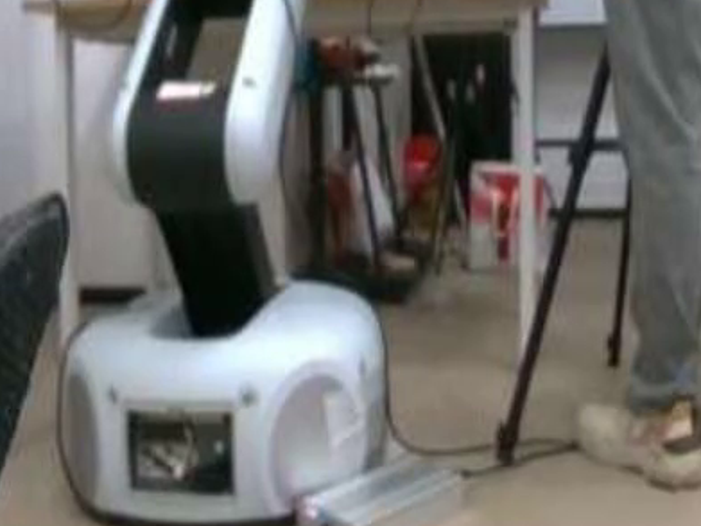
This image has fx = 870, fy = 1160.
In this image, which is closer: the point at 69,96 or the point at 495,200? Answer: The point at 69,96
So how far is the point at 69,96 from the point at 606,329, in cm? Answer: 131 cm
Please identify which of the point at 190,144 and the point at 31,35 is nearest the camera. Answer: The point at 190,144
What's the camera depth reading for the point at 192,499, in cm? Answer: 125 cm
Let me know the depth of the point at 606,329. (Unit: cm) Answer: 212 cm
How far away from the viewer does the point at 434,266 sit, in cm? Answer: 262 cm
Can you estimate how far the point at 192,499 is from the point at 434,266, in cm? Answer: 147 cm
